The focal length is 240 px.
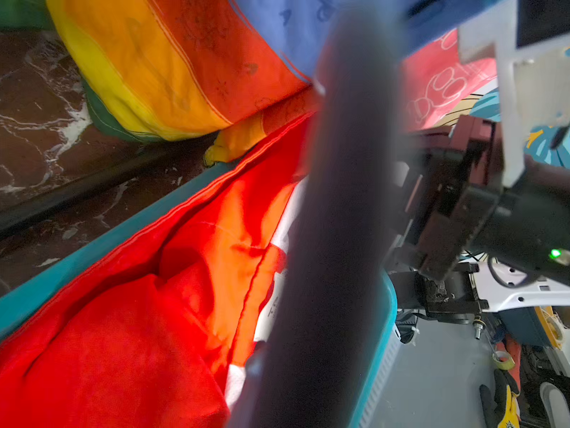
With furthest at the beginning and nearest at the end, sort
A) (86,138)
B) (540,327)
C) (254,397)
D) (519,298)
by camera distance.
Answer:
(540,327)
(519,298)
(86,138)
(254,397)

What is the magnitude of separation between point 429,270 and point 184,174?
26.7cm

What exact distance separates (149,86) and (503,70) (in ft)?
0.697

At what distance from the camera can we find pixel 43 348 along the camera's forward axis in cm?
12.4

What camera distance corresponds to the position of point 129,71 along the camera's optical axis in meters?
0.173

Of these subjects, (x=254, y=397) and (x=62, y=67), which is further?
(x=62, y=67)

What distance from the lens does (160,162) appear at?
0.862ft

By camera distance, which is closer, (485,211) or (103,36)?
(485,211)

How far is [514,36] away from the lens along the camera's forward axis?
104mm

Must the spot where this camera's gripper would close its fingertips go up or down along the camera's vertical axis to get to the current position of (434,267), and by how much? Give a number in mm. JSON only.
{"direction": "up", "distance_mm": 20}

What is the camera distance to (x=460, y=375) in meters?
0.571

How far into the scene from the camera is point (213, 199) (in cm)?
17.6

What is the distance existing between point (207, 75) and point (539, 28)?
0.167 metres

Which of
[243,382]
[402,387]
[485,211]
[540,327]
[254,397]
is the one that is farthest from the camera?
[540,327]

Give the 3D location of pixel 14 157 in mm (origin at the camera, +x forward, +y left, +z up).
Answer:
(202, 245, 48)

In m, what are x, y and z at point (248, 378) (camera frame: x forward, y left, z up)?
(0.149, 0.023, -0.096)

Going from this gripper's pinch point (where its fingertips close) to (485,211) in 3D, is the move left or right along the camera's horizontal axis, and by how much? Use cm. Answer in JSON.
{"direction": "right", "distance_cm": 10.2}

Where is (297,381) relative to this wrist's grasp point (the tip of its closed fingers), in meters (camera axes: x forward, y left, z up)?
(0.026, -0.012, -0.029)

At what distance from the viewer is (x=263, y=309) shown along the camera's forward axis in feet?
0.549

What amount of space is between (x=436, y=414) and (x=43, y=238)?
67.6 centimetres

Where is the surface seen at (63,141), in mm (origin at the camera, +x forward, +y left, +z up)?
(226, 223, 68)

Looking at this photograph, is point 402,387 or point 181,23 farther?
point 402,387

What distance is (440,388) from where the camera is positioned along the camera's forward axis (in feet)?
1.689

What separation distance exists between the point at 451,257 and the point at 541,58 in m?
0.092

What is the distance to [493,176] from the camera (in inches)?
4.90

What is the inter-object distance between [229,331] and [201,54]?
169 millimetres

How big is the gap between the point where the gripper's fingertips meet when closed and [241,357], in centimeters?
7.3
